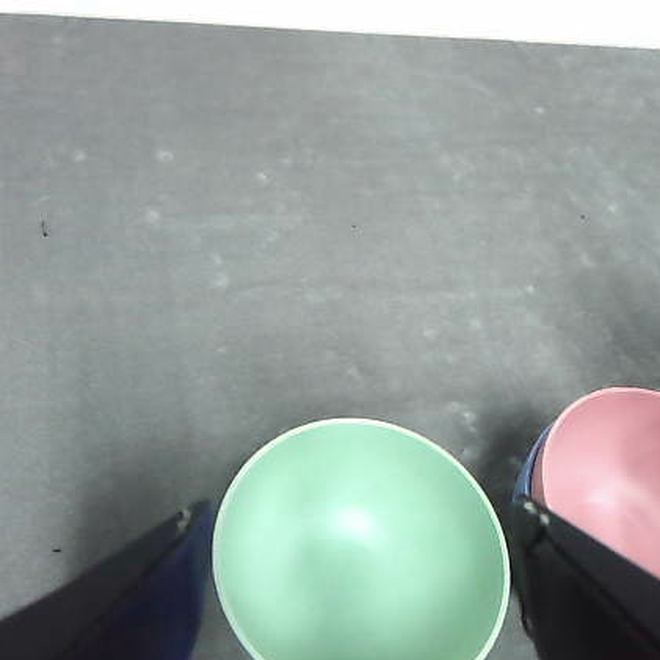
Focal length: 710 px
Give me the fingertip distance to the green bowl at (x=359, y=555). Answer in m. around 0.296 metres
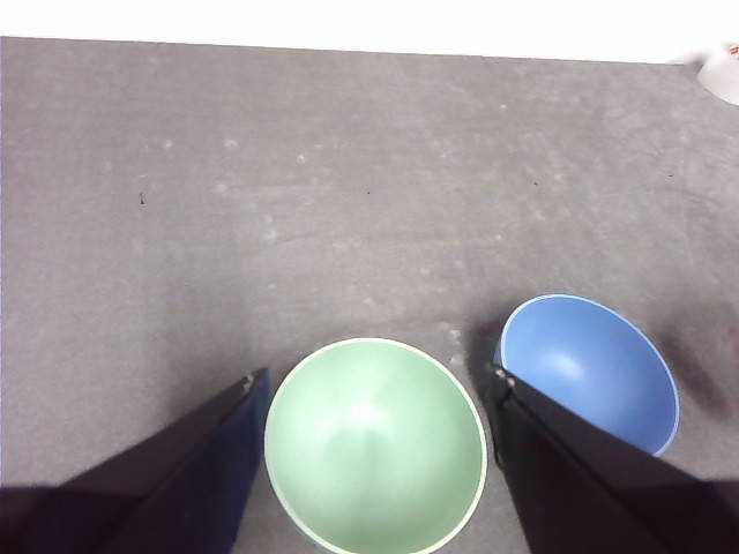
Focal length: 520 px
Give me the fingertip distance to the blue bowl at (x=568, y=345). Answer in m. around 0.396 metres
